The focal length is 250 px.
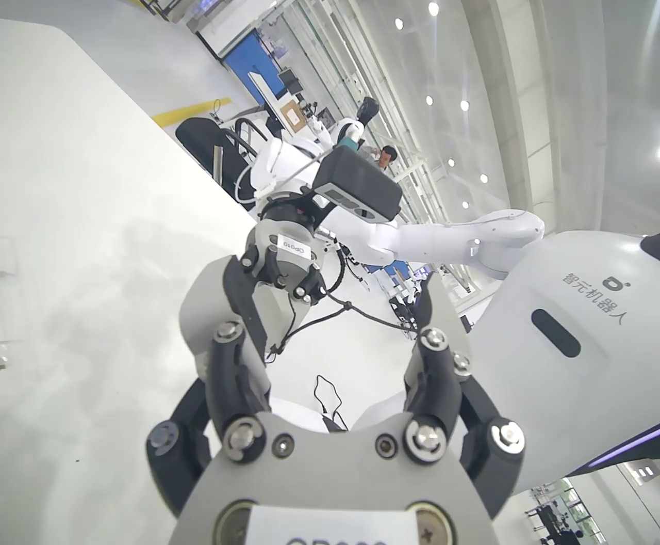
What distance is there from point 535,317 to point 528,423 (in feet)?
0.44

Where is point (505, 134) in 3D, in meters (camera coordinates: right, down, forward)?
(3.309, -2.703, 4.638)

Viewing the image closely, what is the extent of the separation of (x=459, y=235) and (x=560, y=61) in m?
5.30

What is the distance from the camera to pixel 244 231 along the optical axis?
62.1cm

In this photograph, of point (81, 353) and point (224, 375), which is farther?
point (81, 353)

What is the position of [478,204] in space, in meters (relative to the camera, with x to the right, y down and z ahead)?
(3.392, -1.611, 5.774)

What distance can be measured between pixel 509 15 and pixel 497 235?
16.941 feet

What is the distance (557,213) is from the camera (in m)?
5.23

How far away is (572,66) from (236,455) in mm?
5642

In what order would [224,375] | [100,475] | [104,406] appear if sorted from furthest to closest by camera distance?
[104,406], [100,475], [224,375]

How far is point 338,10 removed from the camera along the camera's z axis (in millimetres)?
4065

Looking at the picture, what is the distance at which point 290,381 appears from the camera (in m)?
1.46

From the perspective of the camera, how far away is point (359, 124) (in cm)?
238.7

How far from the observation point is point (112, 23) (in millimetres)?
1944

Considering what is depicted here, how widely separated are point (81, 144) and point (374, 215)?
0.45 meters

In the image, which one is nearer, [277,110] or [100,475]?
[100,475]

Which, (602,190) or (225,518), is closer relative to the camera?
(225,518)

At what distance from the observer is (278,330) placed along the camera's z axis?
0.582 feet

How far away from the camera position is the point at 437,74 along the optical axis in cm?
429.1

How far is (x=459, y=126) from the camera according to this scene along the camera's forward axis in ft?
15.56

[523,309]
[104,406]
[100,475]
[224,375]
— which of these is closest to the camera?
[224,375]

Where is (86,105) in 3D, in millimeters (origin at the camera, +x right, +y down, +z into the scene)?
(-419, -281, 377)

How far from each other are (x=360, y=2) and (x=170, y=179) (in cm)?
579.0
